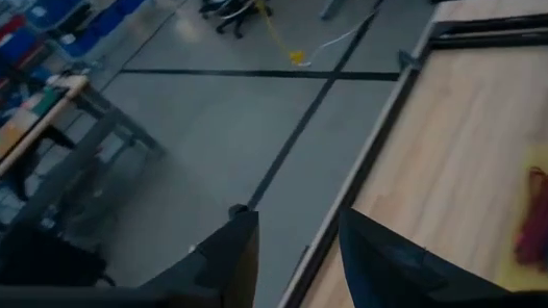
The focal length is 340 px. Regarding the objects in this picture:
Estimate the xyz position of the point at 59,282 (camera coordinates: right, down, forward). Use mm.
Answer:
(-1376, 826, 2113)

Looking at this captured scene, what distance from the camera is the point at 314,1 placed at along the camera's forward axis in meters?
3.17

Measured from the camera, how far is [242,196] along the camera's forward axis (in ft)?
6.87

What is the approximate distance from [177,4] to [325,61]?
3.48 metres

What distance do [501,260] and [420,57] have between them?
1.626 feet

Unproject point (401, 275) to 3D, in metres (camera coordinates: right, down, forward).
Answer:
(0.025, 0.024, 0.066)

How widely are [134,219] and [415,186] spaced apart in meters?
2.31

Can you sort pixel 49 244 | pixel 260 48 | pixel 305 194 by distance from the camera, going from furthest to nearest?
1. pixel 260 48
2. pixel 49 244
3. pixel 305 194

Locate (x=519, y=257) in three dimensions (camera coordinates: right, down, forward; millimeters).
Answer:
(356, 150, 478)

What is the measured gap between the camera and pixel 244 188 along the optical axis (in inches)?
83.54

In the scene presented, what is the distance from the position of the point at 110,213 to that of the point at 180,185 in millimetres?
705

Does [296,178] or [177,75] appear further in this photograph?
[177,75]

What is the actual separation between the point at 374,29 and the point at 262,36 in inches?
45.96

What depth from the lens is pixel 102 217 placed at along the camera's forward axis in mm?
2706

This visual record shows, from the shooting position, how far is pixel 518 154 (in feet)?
1.88

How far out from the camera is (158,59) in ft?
13.72

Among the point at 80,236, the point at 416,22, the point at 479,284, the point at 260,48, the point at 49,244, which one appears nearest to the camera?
the point at 479,284

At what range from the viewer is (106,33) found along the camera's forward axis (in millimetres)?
4772

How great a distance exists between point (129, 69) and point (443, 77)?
4488 mm

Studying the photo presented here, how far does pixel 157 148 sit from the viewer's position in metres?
2.82

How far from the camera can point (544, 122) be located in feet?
1.92

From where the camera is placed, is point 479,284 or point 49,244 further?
point 49,244

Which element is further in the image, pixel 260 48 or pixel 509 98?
pixel 260 48
